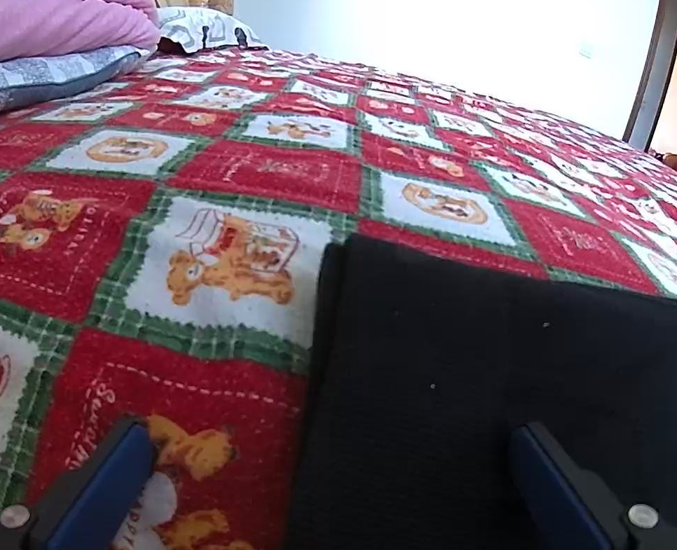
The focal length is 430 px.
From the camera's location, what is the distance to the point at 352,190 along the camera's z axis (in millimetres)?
227

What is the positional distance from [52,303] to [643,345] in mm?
216

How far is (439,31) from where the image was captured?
2.021 meters

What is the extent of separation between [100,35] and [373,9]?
1.973 meters

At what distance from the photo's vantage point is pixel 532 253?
213 mm

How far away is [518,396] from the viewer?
0.364 ft

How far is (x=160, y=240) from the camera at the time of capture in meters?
0.159

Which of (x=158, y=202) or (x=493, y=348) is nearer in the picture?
(x=493, y=348)

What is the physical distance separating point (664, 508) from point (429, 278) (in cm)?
10.9

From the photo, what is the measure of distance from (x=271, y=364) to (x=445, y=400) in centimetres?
5.1

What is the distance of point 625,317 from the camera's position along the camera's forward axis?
137 millimetres

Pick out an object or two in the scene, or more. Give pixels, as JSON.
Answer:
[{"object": "flat black fabric pants", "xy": [516, 420]}]

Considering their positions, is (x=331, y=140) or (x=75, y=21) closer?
(x=331, y=140)

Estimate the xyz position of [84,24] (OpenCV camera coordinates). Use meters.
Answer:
(-0.297, -0.305, 0.380)

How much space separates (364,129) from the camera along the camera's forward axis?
0.364 metres

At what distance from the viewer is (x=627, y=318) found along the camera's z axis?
0.448 ft

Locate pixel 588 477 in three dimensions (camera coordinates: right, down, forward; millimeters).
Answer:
(54, 42, 73)

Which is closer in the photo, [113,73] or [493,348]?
[493,348]
